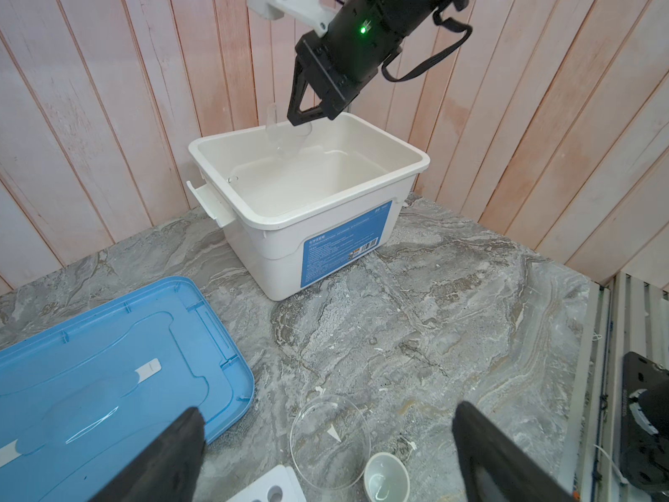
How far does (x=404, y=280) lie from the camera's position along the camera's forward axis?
0.510m

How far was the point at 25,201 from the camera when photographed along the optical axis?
386 millimetres

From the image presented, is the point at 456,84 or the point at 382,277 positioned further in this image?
the point at 456,84

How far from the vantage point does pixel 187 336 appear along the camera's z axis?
38.2cm

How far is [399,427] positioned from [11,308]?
56.3 centimetres

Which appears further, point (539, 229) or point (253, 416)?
point (539, 229)

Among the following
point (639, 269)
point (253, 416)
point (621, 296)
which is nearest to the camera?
point (253, 416)

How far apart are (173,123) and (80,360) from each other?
37.6cm

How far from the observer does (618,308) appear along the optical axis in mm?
519

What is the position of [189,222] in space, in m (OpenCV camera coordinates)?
(-0.293, -0.053, 0.560)

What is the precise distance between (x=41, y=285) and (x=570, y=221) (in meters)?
0.987

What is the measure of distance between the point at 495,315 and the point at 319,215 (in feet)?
1.127

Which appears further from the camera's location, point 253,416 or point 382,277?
point 382,277

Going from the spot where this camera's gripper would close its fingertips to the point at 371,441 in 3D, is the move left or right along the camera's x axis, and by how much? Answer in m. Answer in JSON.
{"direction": "right", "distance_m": 0.046}

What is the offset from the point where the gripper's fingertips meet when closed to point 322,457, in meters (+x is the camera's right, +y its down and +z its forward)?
(-0.011, 0.163, 0.216)

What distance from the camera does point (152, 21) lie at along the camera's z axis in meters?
0.420

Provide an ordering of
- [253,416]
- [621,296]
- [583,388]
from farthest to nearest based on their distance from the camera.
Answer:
[621,296]
[583,388]
[253,416]

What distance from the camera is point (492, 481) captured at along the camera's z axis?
7.2 cm

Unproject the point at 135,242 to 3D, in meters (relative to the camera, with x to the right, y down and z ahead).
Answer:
(-0.364, -0.014, 0.505)

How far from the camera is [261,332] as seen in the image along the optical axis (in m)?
0.408

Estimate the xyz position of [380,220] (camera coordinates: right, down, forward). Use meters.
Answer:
(0.079, -0.049, 0.492)

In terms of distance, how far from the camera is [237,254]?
1.617 ft

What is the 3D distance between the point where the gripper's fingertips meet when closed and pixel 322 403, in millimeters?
286

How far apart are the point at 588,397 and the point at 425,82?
2.100 ft

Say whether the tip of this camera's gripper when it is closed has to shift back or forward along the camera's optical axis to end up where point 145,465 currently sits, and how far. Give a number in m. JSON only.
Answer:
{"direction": "back", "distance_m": 0.026}

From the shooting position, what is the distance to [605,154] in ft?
1.773

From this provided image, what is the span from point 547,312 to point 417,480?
1.194ft
